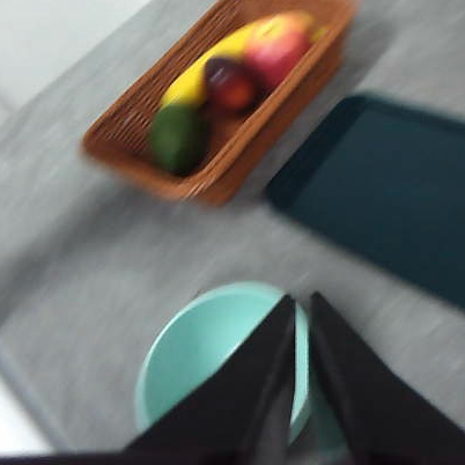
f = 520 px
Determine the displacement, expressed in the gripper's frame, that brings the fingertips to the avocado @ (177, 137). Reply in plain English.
In the end effector's own frame, reaching the avocado @ (177, 137) takes a move of 11.9 cm left, 6.8 cm down and 38.9 cm forward.
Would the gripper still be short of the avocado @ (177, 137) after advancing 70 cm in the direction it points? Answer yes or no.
No.
